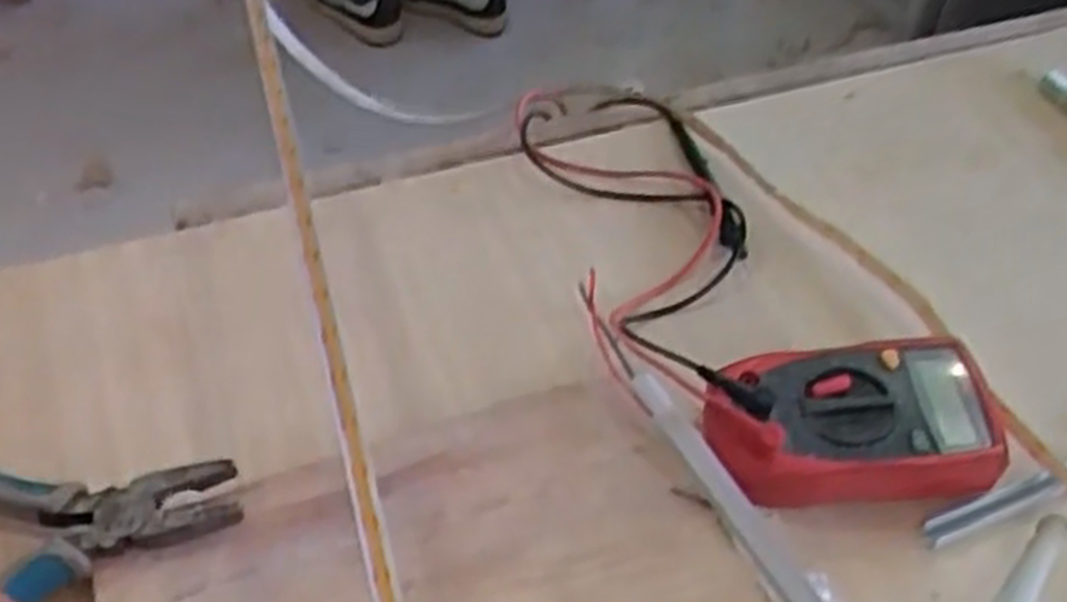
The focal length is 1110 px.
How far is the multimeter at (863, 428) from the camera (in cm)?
50.2
